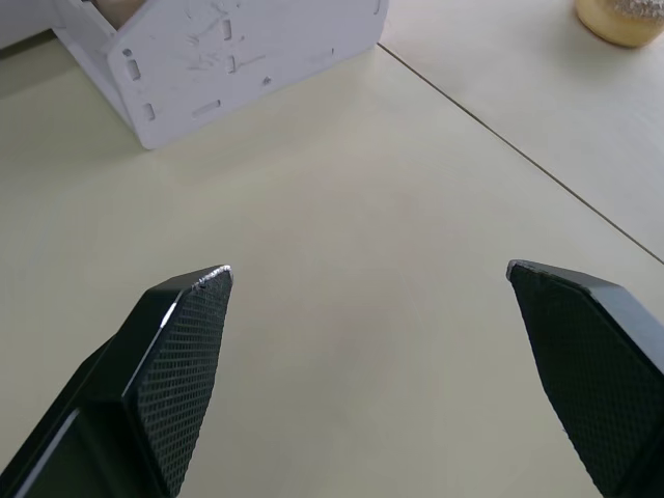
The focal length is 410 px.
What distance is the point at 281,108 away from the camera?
0.889 feet

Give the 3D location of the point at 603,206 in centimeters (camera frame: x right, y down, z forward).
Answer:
(17.9, -2.4, 26.4)

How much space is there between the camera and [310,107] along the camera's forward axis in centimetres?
27.5

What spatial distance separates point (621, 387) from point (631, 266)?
0.745ft

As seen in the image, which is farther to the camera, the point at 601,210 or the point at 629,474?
the point at 601,210

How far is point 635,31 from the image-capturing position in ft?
1.11

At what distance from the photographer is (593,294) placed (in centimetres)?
7.1

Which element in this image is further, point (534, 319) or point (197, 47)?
point (197, 47)

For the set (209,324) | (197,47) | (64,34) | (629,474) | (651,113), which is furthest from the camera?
(651,113)

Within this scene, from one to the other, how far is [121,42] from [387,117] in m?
0.17

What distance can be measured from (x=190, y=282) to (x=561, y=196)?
261mm

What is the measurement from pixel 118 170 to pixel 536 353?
8.97 inches

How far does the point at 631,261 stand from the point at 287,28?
0.25 meters

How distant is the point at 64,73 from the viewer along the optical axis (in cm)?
26.6

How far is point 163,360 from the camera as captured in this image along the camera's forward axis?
63mm

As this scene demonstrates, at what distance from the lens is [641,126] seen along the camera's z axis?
308mm

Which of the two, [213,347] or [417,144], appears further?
[417,144]

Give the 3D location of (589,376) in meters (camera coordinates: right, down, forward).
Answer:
(0.045, 0.023, 0.069)

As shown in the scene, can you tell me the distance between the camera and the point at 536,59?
1.092ft

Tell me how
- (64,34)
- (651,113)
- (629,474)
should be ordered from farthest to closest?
(651,113) > (64,34) > (629,474)

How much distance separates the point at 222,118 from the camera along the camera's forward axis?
26.0 cm

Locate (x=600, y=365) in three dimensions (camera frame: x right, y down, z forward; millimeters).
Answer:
(45, 20, 67)
